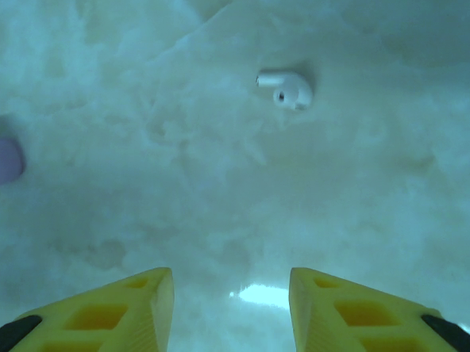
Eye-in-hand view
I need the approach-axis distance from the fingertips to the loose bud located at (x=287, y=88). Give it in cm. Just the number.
9.5
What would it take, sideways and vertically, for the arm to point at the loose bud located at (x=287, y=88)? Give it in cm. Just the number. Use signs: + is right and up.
3.0, 3.8
